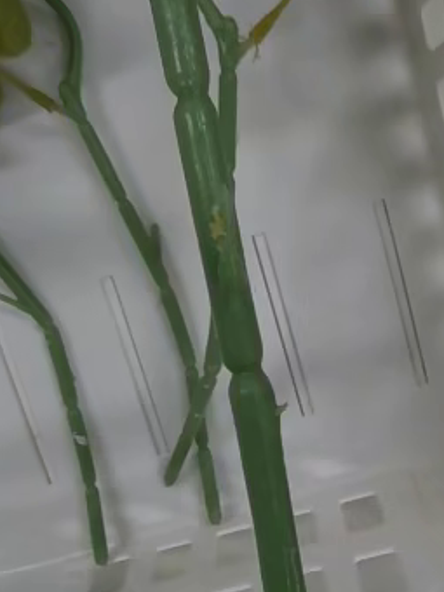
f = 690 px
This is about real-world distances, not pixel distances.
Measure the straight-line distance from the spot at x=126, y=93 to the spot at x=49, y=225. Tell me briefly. Close to 0.056 m.
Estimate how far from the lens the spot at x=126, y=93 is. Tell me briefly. Looks like 0.254 m.
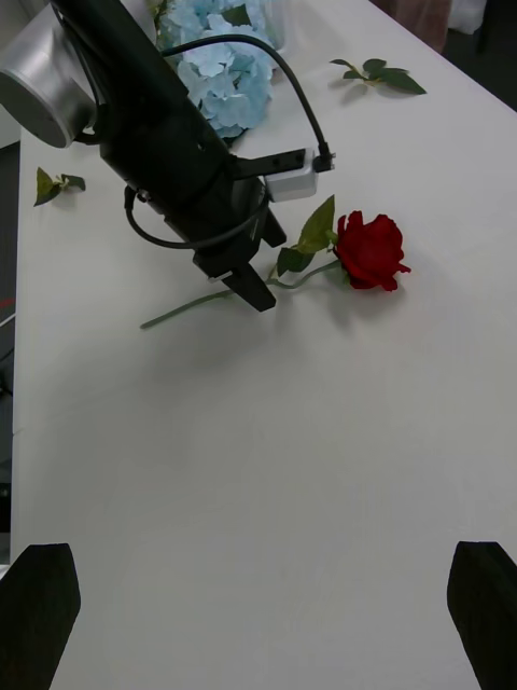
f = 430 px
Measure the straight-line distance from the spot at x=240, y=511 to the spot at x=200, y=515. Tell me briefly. Close to 0.037 m.
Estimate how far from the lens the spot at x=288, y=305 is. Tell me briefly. Looks like 0.479 m.
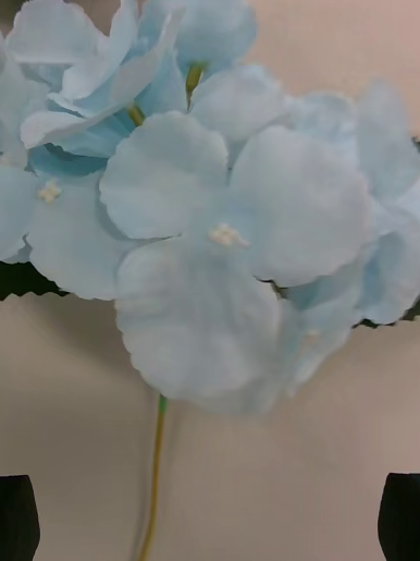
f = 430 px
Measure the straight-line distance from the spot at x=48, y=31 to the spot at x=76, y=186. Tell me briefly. Close to 0.052 m.
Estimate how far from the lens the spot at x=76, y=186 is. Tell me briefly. Looks like 0.104 m.
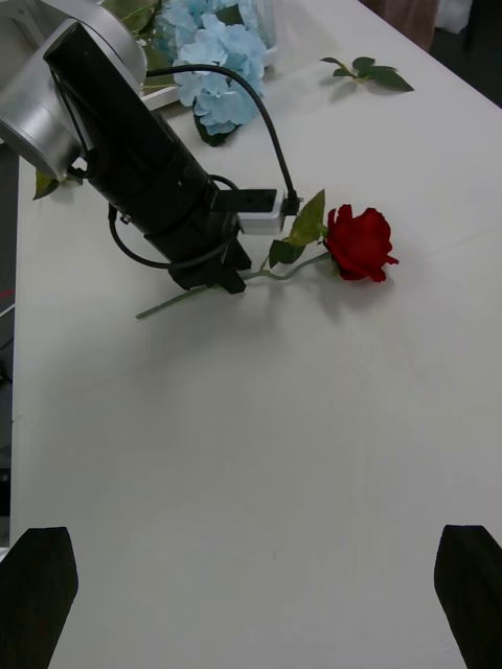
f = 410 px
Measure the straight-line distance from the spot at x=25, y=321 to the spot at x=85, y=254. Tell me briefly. Close to 0.126 m.
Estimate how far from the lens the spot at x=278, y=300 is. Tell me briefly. Looks like 0.476 m.
